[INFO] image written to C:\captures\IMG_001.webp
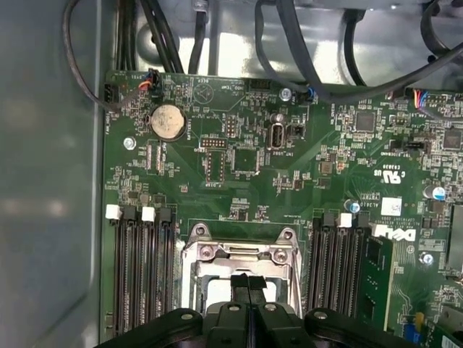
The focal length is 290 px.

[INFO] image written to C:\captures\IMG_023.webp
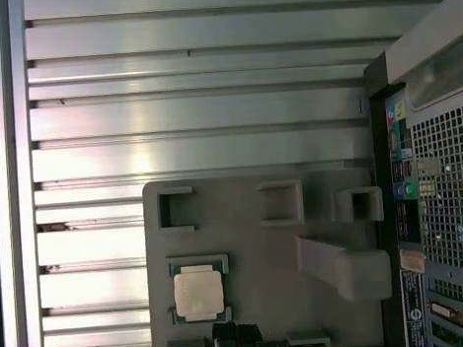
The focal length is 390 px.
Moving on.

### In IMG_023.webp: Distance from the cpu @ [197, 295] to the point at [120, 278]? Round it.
8 cm

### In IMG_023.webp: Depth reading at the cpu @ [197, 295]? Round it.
34 cm

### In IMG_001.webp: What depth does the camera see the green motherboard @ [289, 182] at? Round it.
18 cm

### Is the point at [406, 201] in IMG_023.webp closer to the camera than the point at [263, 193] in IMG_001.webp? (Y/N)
N

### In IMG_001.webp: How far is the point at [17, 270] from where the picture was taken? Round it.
11 cm

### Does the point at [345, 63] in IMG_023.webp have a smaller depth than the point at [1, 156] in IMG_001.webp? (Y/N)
N

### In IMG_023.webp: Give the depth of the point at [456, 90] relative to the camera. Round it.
27 cm

